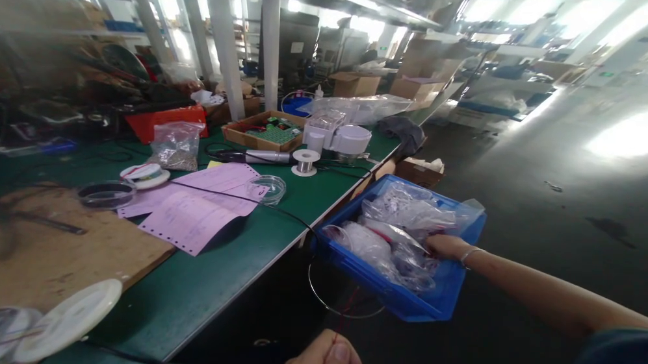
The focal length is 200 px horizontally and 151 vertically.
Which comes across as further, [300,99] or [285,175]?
[300,99]

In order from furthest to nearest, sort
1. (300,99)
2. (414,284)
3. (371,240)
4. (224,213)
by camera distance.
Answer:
(300,99), (371,240), (414,284), (224,213)

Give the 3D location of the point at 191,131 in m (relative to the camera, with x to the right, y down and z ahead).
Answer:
(-0.320, -0.162, 0.448)

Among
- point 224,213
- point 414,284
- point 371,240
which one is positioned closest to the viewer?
point 224,213

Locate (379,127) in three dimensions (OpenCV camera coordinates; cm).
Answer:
(18.6, -24.9, 70.7)

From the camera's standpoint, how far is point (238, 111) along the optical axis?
0.548 meters

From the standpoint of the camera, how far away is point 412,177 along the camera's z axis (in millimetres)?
1637

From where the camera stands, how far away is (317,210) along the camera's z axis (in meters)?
0.404

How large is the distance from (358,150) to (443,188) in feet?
6.291

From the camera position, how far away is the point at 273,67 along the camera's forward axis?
563mm

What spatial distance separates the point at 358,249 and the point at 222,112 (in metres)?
0.634

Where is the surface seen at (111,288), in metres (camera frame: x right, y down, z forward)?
(-0.211, 0.140, 0.186)

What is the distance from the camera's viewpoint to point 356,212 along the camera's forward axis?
0.624 meters

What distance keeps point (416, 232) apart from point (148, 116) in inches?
30.23

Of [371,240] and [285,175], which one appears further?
[371,240]

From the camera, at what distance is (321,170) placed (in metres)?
0.472

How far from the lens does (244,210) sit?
34.2 cm

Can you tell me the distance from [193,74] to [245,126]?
361 millimetres

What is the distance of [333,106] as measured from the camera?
2.157ft

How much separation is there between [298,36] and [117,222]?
110.4cm

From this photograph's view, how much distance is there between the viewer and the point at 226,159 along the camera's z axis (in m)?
0.427

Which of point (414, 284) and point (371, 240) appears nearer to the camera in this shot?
point (414, 284)

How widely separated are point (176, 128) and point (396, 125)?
2.070 ft
